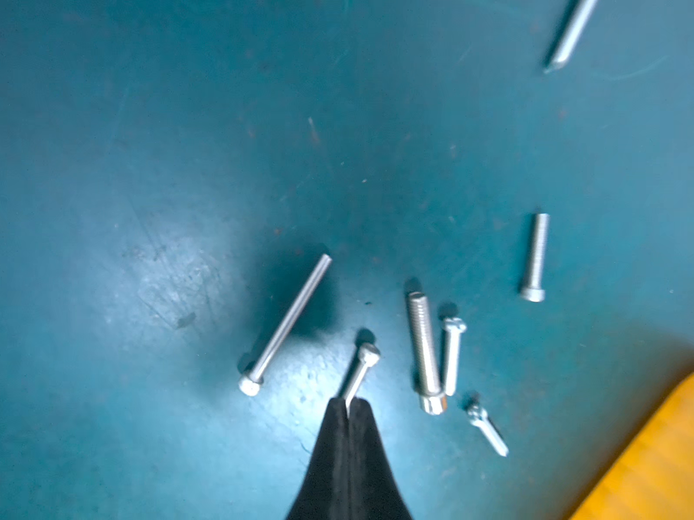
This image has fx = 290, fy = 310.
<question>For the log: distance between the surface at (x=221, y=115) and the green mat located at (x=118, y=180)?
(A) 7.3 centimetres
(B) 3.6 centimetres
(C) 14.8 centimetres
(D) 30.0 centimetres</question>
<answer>B</answer>
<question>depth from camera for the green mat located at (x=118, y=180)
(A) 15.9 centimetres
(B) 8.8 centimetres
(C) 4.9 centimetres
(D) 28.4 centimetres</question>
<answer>B</answer>
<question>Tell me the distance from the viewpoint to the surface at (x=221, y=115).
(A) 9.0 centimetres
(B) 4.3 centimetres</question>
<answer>A</answer>
